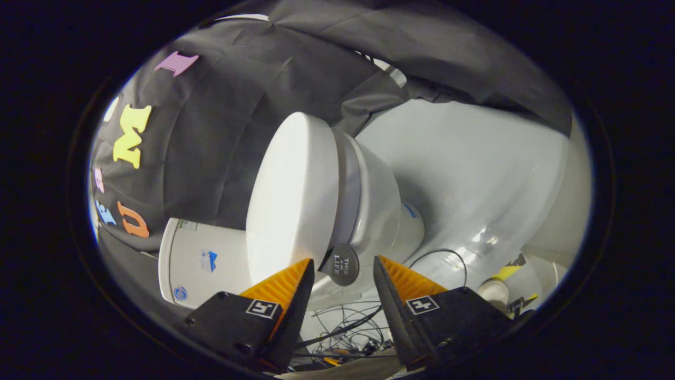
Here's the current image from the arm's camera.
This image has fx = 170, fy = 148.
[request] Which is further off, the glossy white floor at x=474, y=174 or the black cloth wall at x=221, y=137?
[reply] the black cloth wall
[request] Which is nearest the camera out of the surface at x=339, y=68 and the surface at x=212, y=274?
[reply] the surface at x=212, y=274
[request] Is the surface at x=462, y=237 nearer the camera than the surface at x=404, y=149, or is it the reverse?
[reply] the surface at x=462, y=237
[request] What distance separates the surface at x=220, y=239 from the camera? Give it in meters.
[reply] about 0.435 m
